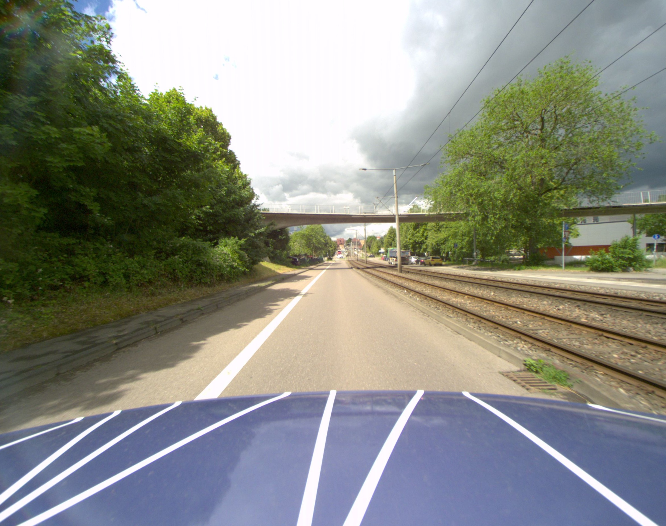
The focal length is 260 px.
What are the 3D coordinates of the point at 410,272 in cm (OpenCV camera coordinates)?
(738, 92, 2468)

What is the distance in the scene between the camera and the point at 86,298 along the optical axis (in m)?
6.81

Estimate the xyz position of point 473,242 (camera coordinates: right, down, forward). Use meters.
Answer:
(19.27, -2.82, 35.39)

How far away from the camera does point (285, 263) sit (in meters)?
38.7

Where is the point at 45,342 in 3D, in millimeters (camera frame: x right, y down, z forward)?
(-5601, 1550, 5055)

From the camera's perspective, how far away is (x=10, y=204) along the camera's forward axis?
4309 millimetres

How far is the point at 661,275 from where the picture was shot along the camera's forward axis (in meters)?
16.7

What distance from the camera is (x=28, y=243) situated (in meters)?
6.03

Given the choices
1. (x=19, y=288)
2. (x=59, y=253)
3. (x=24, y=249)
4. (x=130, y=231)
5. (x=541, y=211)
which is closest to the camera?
(x=19, y=288)

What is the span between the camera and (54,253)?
22.1 feet

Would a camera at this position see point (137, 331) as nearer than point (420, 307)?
Yes

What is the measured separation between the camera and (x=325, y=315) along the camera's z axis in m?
7.66

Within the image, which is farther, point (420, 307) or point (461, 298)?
point (461, 298)

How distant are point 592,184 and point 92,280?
99.8 ft

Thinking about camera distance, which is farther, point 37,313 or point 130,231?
point 130,231

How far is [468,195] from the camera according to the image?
23.3m

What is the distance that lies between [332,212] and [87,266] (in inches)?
1313

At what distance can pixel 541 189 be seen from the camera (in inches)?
937

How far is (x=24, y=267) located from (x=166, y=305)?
3582mm

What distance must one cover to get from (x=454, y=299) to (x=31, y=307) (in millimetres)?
12228

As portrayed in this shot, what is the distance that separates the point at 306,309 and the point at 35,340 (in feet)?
20.1

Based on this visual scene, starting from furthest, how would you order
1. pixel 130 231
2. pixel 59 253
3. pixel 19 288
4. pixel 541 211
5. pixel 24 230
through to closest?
pixel 541 211 > pixel 130 231 > pixel 59 253 > pixel 19 288 > pixel 24 230

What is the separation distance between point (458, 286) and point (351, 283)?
20.9 feet
